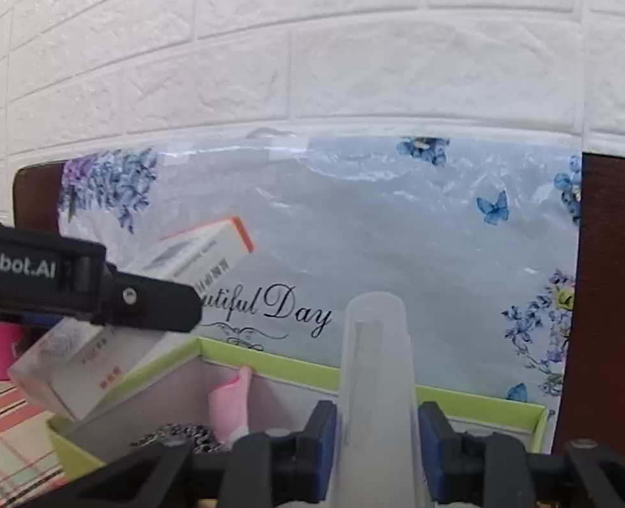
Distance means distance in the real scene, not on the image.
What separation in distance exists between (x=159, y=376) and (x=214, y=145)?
179mm

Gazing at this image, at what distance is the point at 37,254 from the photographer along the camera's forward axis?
4.44 inches

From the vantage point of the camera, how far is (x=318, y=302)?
32.3cm

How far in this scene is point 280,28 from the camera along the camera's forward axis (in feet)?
1.079

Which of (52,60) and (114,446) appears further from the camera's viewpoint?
(52,60)

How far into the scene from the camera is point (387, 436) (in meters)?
0.115

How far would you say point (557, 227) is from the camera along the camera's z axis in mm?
239

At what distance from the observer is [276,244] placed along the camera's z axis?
0.332 meters

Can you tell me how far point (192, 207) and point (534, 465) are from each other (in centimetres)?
32.7

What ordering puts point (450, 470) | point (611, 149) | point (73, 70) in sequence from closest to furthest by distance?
point (450, 470) → point (611, 149) → point (73, 70)

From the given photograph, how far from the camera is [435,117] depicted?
286 mm

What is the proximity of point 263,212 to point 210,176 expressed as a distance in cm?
5.6

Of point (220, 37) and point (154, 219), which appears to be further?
point (154, 219)

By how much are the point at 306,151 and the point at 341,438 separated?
22.6 centimetres

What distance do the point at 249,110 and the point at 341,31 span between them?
9.3 cm

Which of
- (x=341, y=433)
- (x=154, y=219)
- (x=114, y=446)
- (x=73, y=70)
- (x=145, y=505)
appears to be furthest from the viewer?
(x=73, y=70)

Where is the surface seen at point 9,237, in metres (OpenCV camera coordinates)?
(-0.079, -0.006, 0.106)

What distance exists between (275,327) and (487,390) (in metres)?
0.156

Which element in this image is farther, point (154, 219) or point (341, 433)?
point (154, 219)

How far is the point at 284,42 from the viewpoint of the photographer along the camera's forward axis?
329mm

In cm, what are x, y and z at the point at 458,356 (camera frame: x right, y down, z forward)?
(8.9, 6.3, 28.0)

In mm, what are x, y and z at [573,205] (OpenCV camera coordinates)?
(140, -29, 231)

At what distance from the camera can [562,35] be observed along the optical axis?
0.776 feet
